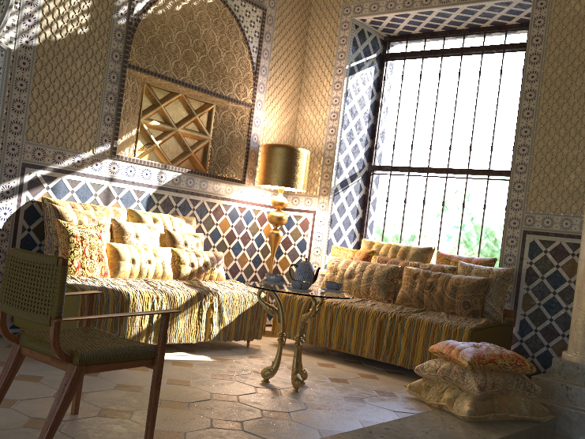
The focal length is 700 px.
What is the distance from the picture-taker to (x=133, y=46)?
8764 mm

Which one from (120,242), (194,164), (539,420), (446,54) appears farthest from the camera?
(446,54)

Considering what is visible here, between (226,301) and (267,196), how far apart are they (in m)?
2.85

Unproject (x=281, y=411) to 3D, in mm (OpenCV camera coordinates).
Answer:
(-95, 1644, 5944)

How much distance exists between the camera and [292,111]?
1129 cm

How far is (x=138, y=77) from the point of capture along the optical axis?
29.8 feet

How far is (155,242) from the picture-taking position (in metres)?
8.57

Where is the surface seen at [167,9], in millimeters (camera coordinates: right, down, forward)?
(-1625, -2727, 9128)

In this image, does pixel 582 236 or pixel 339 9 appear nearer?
pixel 582 236

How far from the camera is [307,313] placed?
671cm

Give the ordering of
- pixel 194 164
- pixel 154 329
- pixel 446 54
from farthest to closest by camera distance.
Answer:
pixel 446 54 → pixel 194 164 → pixel 154 329

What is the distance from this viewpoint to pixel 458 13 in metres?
10.1

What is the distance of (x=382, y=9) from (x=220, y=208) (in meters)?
3.85

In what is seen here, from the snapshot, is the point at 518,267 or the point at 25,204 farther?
the point at 518,267

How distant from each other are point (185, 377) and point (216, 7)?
542 cm

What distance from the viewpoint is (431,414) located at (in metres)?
6.57

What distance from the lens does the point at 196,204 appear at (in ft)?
32.2

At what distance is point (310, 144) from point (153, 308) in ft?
15.0

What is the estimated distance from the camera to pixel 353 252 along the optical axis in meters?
9.97

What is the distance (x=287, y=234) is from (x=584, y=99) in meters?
4.83

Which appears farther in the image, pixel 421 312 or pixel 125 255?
pixel 421 312

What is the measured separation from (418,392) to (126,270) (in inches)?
137

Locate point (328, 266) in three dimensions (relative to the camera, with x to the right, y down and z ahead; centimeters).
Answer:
(51, 66, 984)
